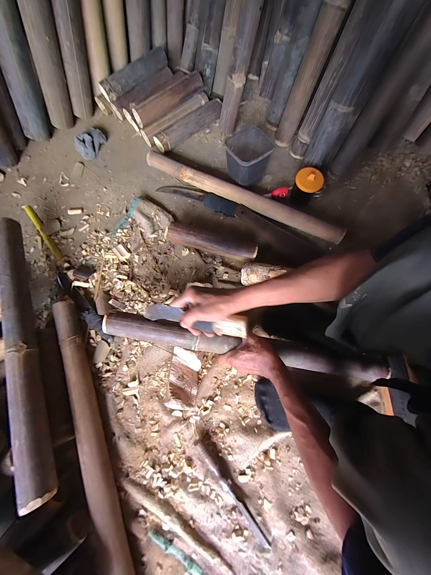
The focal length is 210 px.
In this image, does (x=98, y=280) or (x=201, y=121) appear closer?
(x=98, y=280)

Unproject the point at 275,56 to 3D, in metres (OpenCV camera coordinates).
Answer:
(0.202, -0.781, 0.712)

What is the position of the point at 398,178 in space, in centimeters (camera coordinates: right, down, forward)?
(60.3, -35.8, 69.3)

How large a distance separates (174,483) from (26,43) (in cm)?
118.9

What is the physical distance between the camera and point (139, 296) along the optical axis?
60.0 cm

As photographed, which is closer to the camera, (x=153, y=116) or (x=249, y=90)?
(x=153, y=116)

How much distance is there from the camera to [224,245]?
1.931 ft

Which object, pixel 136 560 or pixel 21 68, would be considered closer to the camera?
pixel 136 560

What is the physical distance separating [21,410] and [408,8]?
3.582 feet

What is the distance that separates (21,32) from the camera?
55.9 centimetres

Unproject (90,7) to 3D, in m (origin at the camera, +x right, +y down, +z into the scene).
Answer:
(-0.366, -0.818, 0.616)

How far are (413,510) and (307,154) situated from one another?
29.48 inches

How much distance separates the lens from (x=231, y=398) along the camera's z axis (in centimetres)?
52.0

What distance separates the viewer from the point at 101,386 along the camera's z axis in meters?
0.53

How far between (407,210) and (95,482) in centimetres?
108.3

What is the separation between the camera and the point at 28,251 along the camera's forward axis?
0.65 meters

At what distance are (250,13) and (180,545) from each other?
1209 millimetres

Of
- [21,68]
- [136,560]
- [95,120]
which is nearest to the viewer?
[136,560]

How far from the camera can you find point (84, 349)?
1.757ft

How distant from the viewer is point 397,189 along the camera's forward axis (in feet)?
2.23

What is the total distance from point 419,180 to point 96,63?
44.41 inches

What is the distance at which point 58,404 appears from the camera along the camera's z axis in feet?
1.57

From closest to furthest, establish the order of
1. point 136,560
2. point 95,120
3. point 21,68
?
point 136,560, point 21,68, point 95,120
